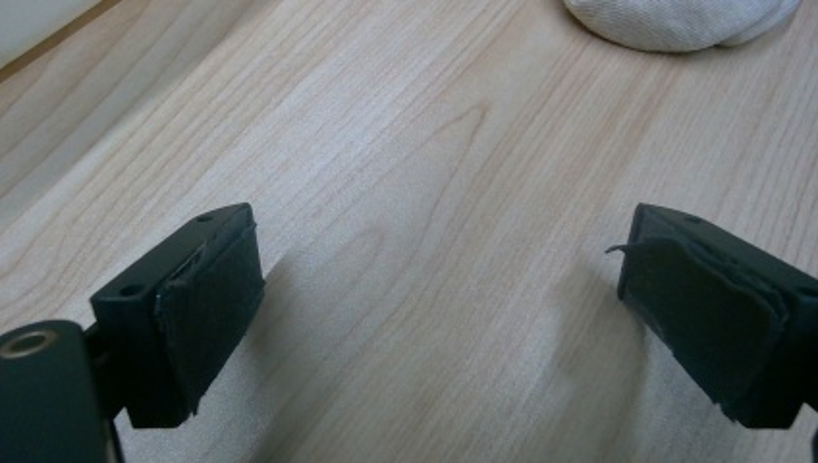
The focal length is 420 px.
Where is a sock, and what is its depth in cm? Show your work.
Pixel: (681, 22)
Endpoints: (585, 26), (776, 26)
Apparent size = 776 - 585 = 191 px
True size ≈ 5.8 cm
Distance = focal length * true size / apparent size = 420 * 5.8 / 191 = 12.8 cm
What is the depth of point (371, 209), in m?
0.108
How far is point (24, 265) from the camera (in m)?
0.101
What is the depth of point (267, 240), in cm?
10.4
